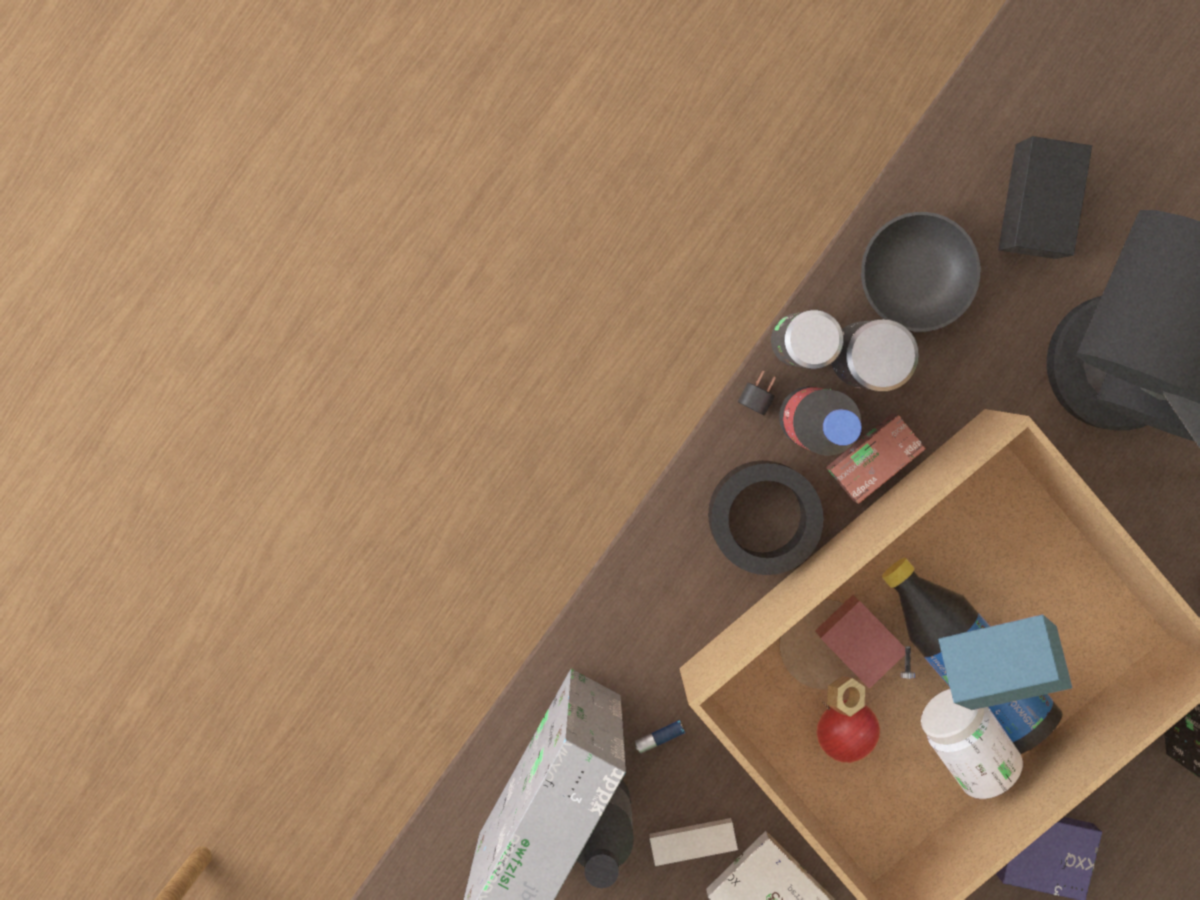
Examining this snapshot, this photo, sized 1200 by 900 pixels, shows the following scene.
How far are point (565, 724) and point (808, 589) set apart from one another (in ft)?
0.90

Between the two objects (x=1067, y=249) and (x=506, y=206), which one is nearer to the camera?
(x=1067, y=249)

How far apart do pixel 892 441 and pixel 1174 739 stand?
0.41m

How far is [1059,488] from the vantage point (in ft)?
5.22

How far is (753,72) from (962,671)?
44.18 inches

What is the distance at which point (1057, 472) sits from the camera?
5.050 feet

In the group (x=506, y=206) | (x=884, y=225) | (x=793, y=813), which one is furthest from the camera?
(x=506, y=206)

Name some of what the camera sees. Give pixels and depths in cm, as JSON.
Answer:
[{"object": "bottle", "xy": [820, 420], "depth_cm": 147.5}, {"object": "charger", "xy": [757, 397], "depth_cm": 164.2}]

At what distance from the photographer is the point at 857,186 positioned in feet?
7.70

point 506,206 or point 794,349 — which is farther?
point 506,206

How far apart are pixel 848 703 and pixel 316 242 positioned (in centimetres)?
110.3

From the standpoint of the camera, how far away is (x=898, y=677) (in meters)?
1.68

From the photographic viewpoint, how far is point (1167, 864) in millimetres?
1696

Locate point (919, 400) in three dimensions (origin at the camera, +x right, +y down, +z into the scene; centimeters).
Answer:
(31.8, -4.9, 166.7)

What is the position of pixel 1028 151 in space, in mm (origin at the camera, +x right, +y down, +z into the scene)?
(408, -284, 1593)

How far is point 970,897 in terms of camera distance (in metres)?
1.70

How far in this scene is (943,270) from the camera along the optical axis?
165.5 centimetres

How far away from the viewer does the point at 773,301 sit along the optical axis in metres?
2.36
